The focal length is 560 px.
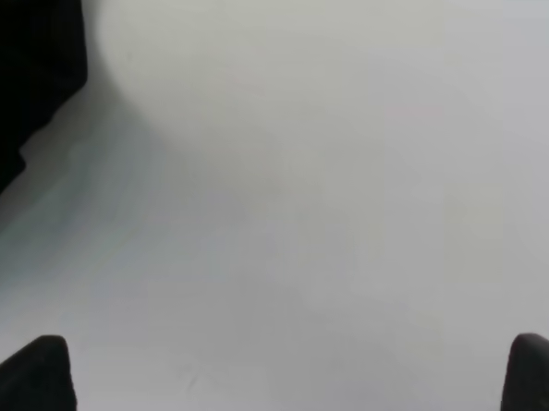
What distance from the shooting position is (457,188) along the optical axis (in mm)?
233

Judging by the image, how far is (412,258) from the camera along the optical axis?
0.764ft

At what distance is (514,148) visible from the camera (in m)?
0.234

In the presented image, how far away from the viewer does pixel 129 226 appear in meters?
0.219

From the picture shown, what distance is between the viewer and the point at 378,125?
9.00 inches

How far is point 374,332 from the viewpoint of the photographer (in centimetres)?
23.3

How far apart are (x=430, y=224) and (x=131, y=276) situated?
0.122 metres

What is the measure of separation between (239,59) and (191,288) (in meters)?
0.092

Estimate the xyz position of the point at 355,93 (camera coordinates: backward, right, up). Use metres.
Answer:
(-0.227, 0.032, 0.045)

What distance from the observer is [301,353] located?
0.230 meters

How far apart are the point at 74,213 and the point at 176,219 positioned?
0.126 feet

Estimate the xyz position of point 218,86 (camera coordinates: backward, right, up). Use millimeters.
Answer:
(-220, -22, 46)

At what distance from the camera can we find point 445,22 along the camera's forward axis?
22.8 cm

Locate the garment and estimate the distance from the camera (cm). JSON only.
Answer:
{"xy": [17, 79], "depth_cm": 20.8}

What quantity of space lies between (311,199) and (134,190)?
7.0 centimetres
